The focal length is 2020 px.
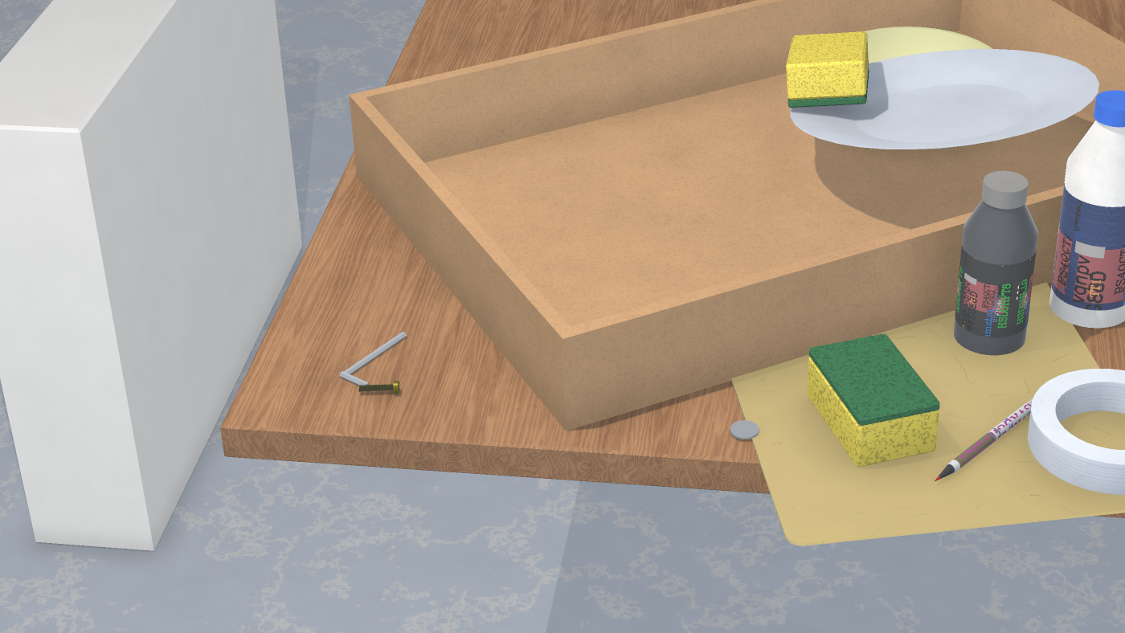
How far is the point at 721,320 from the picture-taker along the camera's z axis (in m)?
1.377

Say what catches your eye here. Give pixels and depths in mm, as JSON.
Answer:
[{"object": "sponge", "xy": [828, 70], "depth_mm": 1590}]

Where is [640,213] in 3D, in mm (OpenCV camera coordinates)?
(61, -82, 1600)

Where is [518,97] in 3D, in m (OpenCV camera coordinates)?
(-0.037, -0.183, 1.688)

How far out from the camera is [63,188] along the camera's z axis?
2.424 meters

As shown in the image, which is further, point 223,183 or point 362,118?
point 223,183

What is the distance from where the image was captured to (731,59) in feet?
5.794

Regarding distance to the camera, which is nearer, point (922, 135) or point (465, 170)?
point (922, 135)

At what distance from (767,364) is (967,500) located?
0.192 meters

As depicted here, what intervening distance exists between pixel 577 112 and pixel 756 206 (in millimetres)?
203

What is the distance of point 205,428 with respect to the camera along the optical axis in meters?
2.917

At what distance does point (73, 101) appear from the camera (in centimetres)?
243.9

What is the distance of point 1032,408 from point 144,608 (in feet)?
5.226

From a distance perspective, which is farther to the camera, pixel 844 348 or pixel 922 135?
pixel 922 135

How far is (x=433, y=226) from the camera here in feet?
4.968

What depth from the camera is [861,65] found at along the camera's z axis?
158.5 cm

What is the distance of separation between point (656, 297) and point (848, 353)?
18.8cm

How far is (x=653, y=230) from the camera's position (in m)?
1.577
